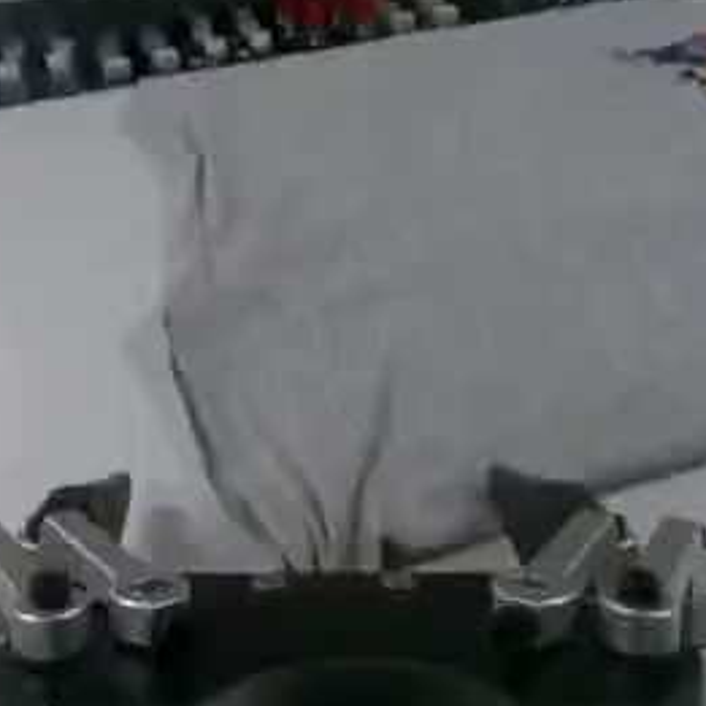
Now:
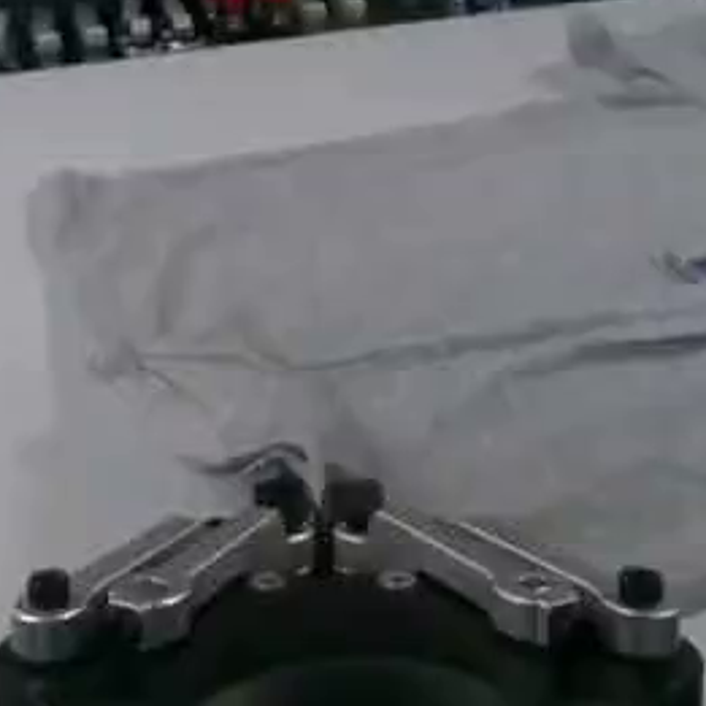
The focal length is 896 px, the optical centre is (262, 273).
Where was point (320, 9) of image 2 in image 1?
[408, 18]
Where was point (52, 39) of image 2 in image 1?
[122, 64]
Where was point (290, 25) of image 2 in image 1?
[376, 35]
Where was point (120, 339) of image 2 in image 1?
[336, 459]
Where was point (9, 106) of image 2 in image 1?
[110, 128]
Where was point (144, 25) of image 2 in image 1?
[218, 46]
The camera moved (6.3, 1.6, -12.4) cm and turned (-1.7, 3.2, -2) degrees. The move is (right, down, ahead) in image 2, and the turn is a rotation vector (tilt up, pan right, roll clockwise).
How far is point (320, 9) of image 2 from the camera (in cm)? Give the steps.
Match in image 1: (408, 18)
Lens distortion: small
Corrected for the turn = (408, 18) rotated by (1.7, -3.2, 2) degrees = (367, -4)
Parallax in x = 367 − 320 = 47 px
Pixels from centre = 367 − 262 = 105 px
Depth = (focal length × move right − pixels from centre × move ahead) ÷ parallax = (896 × 6.3 − 105 × (-12.4)) ÷ 47 = (5644.8 − (-1302)) ÷ 47 = 6946.8 ÷ 47 = 147.8 cm
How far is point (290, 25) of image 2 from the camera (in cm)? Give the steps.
Match in image 1: (376, 35)
Lens distortion: small
Corrected for the turn = (376, 35) rotated by (1.7, -3.2, 2) degrees = (335, 11)
Parallax in x = 335 − 290 = 45 px
Pixels from centre = 335 − 262 = 73 px
Depth = (focal length × move right − pixels from centre × move ahead) ÷ parallax = (896 × 6.3 − 73 × (-12.4)) ÷ 45 = (5644.8 − (-905.2)) ÷ 45 = 6550 ÷ 45 = 145.6 cm
